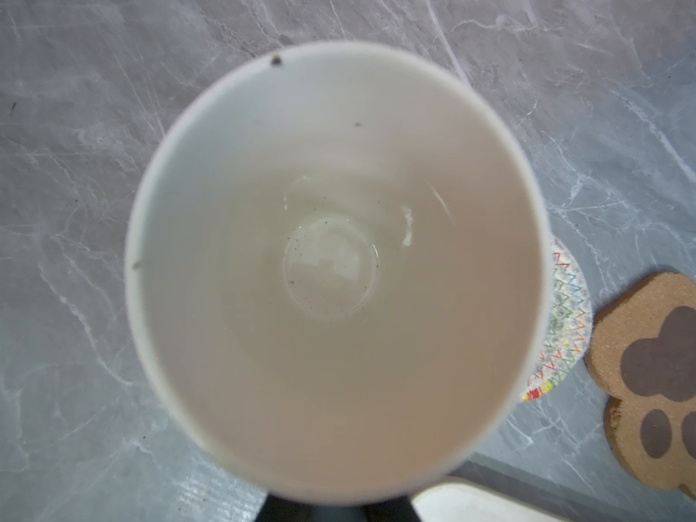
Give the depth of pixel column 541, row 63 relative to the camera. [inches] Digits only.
8.4
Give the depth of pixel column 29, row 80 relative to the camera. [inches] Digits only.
6.8
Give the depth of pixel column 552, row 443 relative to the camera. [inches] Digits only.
7.0
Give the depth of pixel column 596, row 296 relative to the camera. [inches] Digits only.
7.7
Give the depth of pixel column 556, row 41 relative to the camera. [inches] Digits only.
8.5
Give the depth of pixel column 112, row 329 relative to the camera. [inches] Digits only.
6.3
